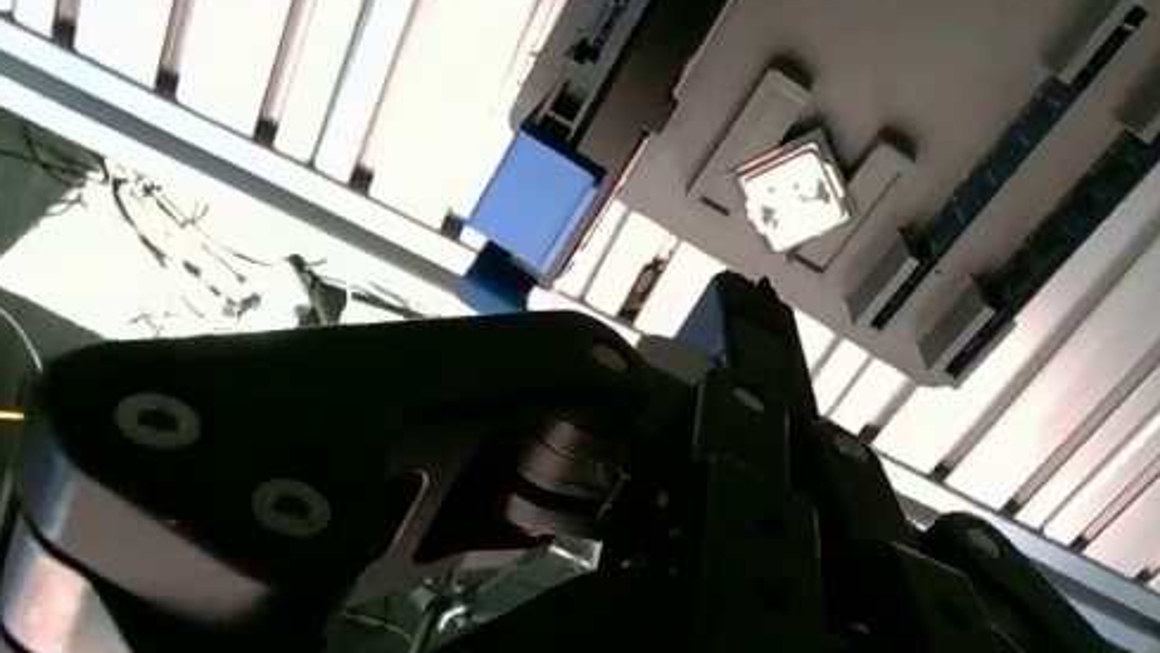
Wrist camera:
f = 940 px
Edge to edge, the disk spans 0.037 metres.
